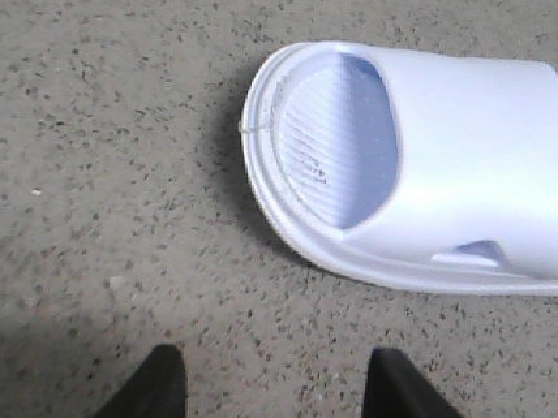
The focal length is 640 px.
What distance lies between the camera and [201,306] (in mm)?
206

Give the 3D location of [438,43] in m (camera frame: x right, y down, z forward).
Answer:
(0.079, -0.082, 0.318)

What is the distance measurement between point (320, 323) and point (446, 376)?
5.9 centimetres

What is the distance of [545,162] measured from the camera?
235mm

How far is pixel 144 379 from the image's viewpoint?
9.6 centimetres

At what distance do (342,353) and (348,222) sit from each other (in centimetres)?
4.8

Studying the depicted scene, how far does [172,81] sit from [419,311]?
0.128 meters

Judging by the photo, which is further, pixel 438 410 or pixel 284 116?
pixel 284 116

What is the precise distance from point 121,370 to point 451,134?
135 mm

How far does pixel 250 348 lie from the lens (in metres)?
0.210

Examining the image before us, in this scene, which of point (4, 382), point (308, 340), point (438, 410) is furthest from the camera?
point (308, 340)

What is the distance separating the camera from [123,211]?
8.04 inches

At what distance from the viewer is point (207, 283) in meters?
0.210

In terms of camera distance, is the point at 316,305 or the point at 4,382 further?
the point at 316,305

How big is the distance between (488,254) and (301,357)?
7.9 cm

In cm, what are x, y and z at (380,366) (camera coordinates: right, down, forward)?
(1.7, 2.6, 10.6)

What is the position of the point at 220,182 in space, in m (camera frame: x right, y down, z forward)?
(-0.020, -0.009, 0.227)

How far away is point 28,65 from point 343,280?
0.130 m

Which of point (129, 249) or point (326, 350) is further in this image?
point (326, 350)

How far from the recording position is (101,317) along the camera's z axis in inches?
7.45

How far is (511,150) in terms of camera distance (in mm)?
232

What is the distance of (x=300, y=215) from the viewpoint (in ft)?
0.670

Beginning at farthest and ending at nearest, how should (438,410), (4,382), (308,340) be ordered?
1. (308,340)
2. (4,382)
3. (438,410)
